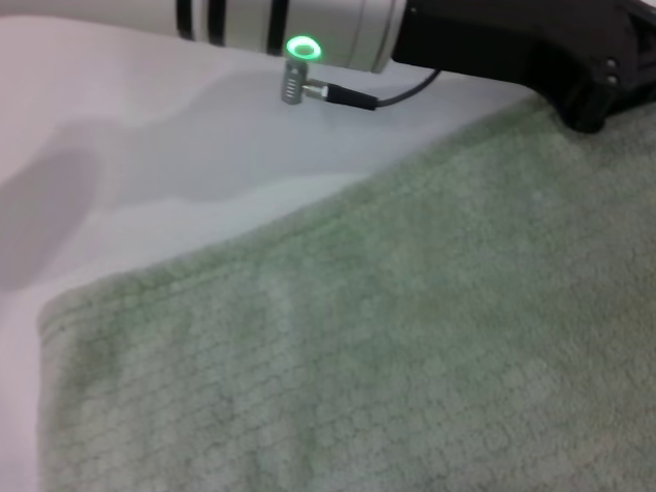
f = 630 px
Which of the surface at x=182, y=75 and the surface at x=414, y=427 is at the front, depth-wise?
the surface at x=414, y=427
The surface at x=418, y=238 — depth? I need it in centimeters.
28.4 cm
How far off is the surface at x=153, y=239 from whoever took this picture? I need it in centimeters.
33.0 cm
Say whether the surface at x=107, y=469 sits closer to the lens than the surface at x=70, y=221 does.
yes
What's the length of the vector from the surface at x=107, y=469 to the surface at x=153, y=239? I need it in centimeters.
11.6 cm
